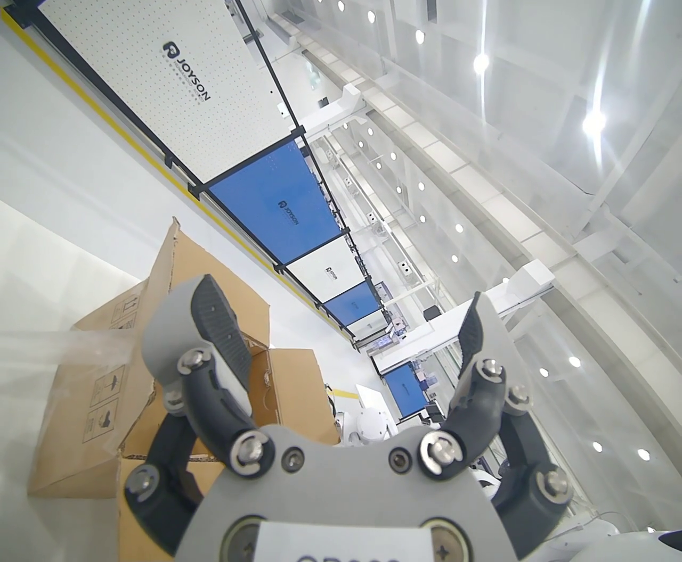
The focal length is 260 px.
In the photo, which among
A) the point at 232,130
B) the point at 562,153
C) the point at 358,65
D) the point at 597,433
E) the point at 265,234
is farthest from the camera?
the point at 358,65

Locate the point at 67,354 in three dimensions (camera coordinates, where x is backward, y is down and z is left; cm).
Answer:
(-30.0, 9.4, 35.7)

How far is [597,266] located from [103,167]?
6.44 m

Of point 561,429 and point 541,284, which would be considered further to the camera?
point 561,429

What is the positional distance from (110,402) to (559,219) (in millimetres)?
6165

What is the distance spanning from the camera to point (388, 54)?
575.8 centimetres

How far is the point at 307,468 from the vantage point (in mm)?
58

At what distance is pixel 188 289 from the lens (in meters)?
0.10

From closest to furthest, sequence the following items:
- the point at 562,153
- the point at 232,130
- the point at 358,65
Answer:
the point at 232,130
the point at 562,153
the point at 358,65

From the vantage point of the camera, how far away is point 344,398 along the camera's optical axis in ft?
11.90

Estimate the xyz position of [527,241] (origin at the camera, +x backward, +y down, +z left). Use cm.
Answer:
(-469.3, -73.9, -340.6)

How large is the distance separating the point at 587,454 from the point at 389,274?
6100mm

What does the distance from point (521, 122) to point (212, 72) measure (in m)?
4.90

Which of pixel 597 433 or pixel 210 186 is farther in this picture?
pixel 597 433

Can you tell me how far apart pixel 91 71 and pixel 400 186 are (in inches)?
269.83

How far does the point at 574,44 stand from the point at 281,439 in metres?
5.20

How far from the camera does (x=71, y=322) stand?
36.2cm

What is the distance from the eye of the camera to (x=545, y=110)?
3.77 m

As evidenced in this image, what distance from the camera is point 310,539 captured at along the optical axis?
46 mm

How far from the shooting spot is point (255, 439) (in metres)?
0.06

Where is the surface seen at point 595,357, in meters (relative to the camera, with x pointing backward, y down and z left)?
(-4.275, 1.390, -4.489)

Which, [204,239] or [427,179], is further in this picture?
[427,179]

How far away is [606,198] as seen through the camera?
3.78 meters
